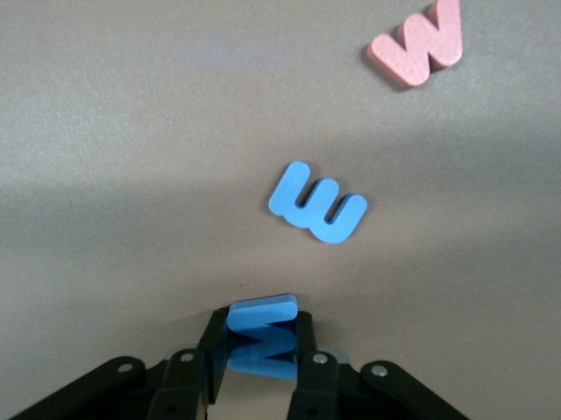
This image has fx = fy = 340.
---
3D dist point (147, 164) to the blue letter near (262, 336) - 4in
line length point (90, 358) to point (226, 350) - 3in
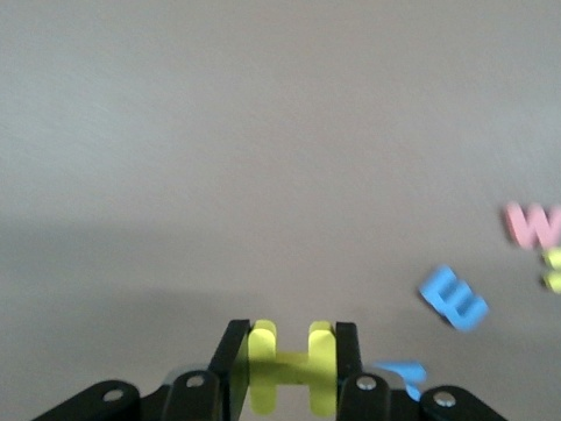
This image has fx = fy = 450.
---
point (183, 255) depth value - 11in
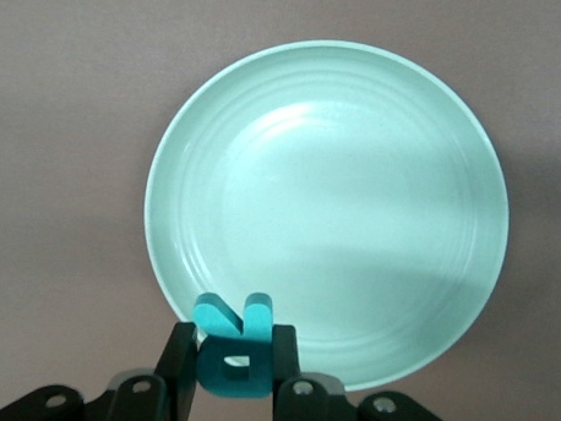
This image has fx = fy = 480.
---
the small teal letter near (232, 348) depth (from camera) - 6in
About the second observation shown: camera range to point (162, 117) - 11in
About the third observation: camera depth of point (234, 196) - 11in
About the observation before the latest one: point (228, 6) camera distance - 11in
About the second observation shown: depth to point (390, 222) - 11in
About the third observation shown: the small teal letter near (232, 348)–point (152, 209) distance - 6in
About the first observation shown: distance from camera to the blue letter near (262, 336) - 6in
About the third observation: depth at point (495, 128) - 11in
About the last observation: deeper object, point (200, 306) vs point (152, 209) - point (152, 209)
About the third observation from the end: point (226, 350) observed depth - 6in
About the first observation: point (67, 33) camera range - 5in
